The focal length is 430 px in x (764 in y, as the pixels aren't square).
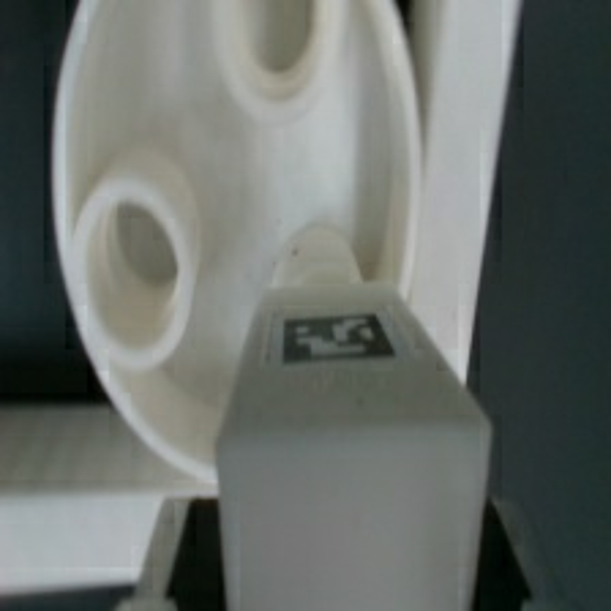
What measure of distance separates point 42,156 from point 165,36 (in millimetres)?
50

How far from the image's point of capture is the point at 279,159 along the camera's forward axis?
5.72 inches

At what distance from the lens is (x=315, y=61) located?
13.5cm

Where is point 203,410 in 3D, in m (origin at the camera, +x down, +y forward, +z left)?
(0.023, 0.158, 0.039)

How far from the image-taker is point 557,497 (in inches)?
7.66

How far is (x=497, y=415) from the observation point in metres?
0.182

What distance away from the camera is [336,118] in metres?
0.144

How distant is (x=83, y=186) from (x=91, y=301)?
19 millimetres

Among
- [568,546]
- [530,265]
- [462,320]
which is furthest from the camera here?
[568,546]

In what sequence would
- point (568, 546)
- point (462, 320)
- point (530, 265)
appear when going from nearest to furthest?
point (462, 320) → point (530, 265) → point (568, 546)

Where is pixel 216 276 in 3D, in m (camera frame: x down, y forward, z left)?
(-0.005, 0.153, 0.033)

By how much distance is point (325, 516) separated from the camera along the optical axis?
6.5cm

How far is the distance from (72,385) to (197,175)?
70 millimetres

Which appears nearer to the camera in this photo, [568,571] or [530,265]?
[530,265]

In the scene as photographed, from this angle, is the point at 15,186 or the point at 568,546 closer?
the point at 15,186

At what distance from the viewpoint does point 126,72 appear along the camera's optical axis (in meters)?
0.133

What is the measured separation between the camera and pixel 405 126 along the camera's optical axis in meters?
0.127

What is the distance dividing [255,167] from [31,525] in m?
0.097

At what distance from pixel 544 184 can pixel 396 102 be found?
0.068 metres

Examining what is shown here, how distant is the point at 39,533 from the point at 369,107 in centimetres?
13.3

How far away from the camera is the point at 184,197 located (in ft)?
0.456

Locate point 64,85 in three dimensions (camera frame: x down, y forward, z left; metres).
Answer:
(-0.032, 0.116, 0.066)
